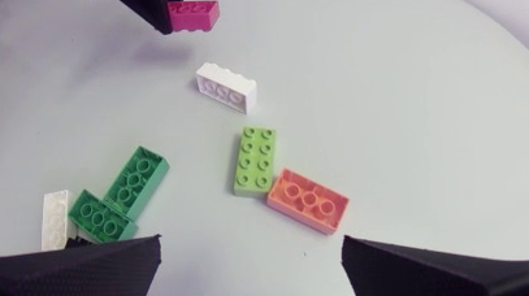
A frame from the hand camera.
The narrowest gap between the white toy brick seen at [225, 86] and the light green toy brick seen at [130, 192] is 87 mm.
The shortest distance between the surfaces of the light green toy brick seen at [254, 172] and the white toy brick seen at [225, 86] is 31 mm.
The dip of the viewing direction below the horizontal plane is 60 degrees.
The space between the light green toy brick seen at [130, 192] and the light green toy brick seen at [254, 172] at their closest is 60 mm.
